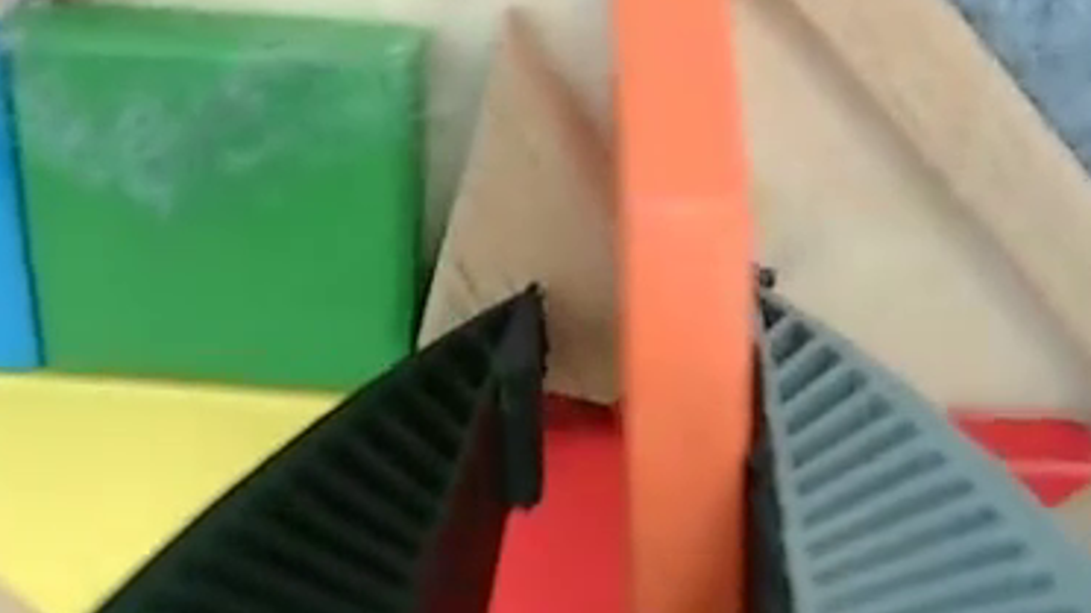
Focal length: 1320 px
Input: If pixel rows were numbered from the bottom of the photo upward, which of the green square or the yellow triangle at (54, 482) would sit on a lower-numbered row?
Output: the yellow triangle
Input: Once the picture is rotated 180 degrees, which would have the smaller top-origin y pixel value, the green square or the yellow triangle?
Output: the yellow triangle
Input: To back away from the yellow triangle, should the gripper move toward the right or left side of the image?
Output: right
Input: In normalised coordinates running from -1 at the right edge to +1 at the left edge, is the green square's horizontal coordinate positive or negative?
Output: positive
Input: Suppose the yellow triangle was accidentally set down in the green square's spot. To return it, should it go left or right in this view?
Output: left
